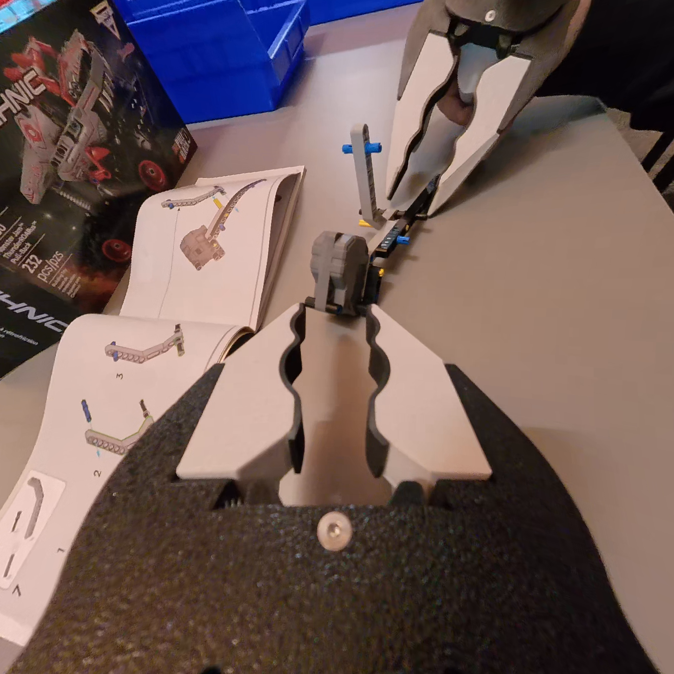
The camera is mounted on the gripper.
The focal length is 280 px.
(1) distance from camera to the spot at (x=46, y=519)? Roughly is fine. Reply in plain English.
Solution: The depth is 17 cm.
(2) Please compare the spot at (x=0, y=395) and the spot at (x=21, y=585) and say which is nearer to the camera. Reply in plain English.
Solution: The spot at (x=21, y=585) is closer to the camera.
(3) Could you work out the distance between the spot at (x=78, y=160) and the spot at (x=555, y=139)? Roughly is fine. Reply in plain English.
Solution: Roughly 40 cm.
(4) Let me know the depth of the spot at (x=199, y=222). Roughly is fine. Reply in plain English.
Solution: 23 cm from the camera.
